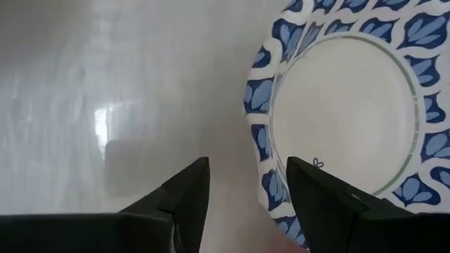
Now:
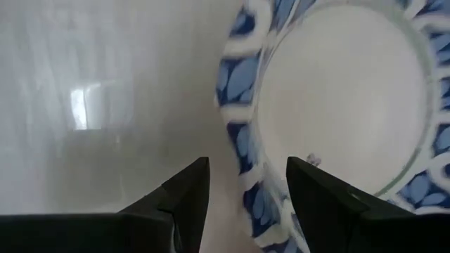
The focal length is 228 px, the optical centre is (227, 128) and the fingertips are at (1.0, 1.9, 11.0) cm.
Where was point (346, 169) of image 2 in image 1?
[348, 171]
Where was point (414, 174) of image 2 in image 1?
[406, 177]
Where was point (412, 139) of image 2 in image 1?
[402, 147]
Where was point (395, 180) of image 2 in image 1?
[391, 181]
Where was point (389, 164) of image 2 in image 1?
[385, 167]
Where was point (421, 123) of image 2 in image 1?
[410, 133]
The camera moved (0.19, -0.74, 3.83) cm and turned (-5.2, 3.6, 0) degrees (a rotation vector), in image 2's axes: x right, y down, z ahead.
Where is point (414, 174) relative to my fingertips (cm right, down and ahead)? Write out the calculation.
Same point in image 1: (406, 177)
Lens distortion: small
Without the rotation = (406, 177) rotated by (5.2, -3.6, 0) degrees = (382, 154)
Parallax in x = 382 - 414 = -32 px
Pixels from centre = 382 - 227 = 155 px
Depth = (focal length * move right - pixels from centre * move ahead) / parallax = (228 * 0.19 - 155 * 3.83) / (-32) = (43.32 - 593.65) / (-32) = -550.33 / (-32) = 17.2 cm
Right of the camera ~ 14.3 cm
Down from the camera ~ 3.5 cm
Offset = (right, down, depth) - fingertips = (14.3, 3.5, 17.2) - (1.0, 1.9, 11.0) = (13.3, 1.6, 6.2) cm
Between the fingers? no
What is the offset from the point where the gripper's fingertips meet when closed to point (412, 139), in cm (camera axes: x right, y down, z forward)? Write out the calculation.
Same point in image 1: (402, 147)
Lens distortion: small
Without the rotation = (402, 147) rotated by (5.2, -3.6, 0) degrees = (380, 126)
Parallax in x = 380 - 412 = -32 px
Pixels from centre = 380 - 227 = 153 px
Depth = (focal length * move right - pixels from centre * move ahead) / parallax = (228 * 0.19 - 153 * 3.83) / (-32) = (43.32 - 585.99) / (-32) = -542.67 / (-32) = 17.0 cm
Right of the camera ~ 14.0 cm
Down from the camera ~ 0.8 cm
Offset = (right, down, depth) - fingertips = (14.0, 0.8, 17.0) - (1.0, 1.9, 11.0) = (13.0, -1.1, 6.0) cm
Between the fingers? no
